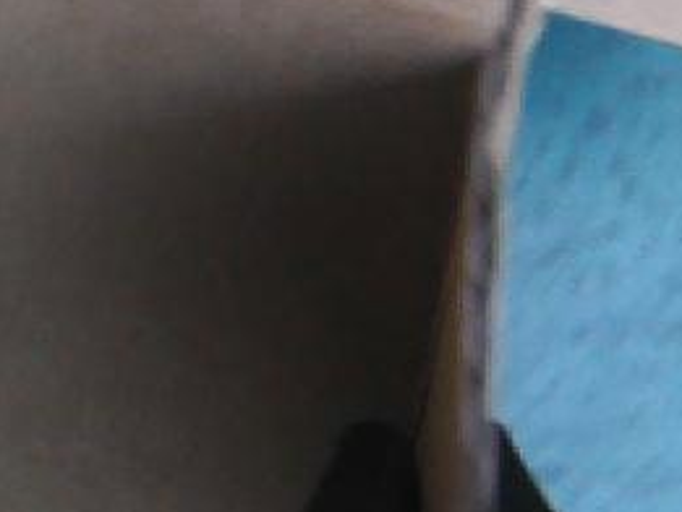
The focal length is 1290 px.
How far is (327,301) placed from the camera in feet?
0.77

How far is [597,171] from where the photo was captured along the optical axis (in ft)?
0.81

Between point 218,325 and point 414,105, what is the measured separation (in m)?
0.05

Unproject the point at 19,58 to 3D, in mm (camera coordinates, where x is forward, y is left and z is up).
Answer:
(216, 53, 33)

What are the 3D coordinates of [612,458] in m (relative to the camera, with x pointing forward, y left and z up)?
(0.256, -0.054, -0.040)

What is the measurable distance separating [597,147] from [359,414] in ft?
0.23

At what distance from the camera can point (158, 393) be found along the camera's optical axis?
8.99 inches

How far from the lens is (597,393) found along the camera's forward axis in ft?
0.83

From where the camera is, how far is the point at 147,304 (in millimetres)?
226

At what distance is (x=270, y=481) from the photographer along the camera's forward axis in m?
0.24

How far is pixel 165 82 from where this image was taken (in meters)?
0.22

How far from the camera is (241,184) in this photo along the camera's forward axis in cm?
22.9

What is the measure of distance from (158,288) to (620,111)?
0.10 metres

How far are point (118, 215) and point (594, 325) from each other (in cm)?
9.4

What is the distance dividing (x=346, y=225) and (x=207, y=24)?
0.04m

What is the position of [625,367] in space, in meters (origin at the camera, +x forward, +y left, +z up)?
(0.255, -0.056, -0.022)

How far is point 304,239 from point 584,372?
0.207ft

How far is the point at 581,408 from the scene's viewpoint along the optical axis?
25.3 centimetres
